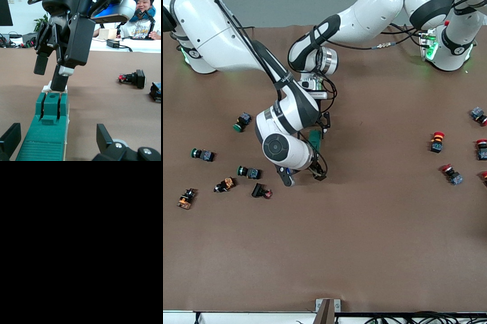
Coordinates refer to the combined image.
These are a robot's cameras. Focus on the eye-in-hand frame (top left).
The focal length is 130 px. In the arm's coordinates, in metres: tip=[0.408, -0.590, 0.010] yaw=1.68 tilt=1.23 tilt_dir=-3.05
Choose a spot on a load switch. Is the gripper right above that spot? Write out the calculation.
Load switch: at (46, 139)
Where the gripper would land: (58, 131)
Gap right in the image ≈ -0.012 m
Gap up in the image ≈ -0.025 m
Image right, in the arm's axes = (cos(yaw), sin(yaw)) = (cos(1.68), sin(1.68)) = (-0.109, 0.994)
Image up, in the arm's axes = (-sin(yaw), cos(yaw)) = (-0.994, -0.109)
Move = gap right × image right + gap up × image up = -0.012 × (-0.109, 0.994) + (-0.025) × (-0.994, -0.109) = (0.026, -0.009) m
Goal = tip + move = (0.408, -0.590) + (0.026, -0.009) = (0.434, -0.599) m
Distance to move = √(0.026² + (-0.009)²) = 0.028 m
Lined up (within 0.02 m)? 0.028 ≥ 0.02, so no
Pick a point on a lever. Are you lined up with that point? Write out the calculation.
Lever: at (48, 88)
Where the gripper would land: (58, 131)
Gap right in the image ≈ -0.018 m
Gap up in the image ≈ 0.053 m
Image right, in the arm's axes = (cos(yaw), sin(yaw)) = (cos(1.68), sin(1.68)) = (-0.109, 0.994)
Image up, in the arm's axes = (-sin(yaw), cos(yaw)) = (-0.994, -0.109)
Move = gap right × image right + gap up × image up = -0.018 × (-0.109, 0.994) + 0.053 × (-0.994, -0.109) = (-0.051, -0.024) m
Goal = tip + move = (0.408, -0.590) + (-0.051, -0.024) = (0.357, -0.614) m
Distance to move = √((-0.051)² + (-0.024)²) = 0.056 m
Lined up (within 0.02 m)? 0.056 ≥ 0.02, so no
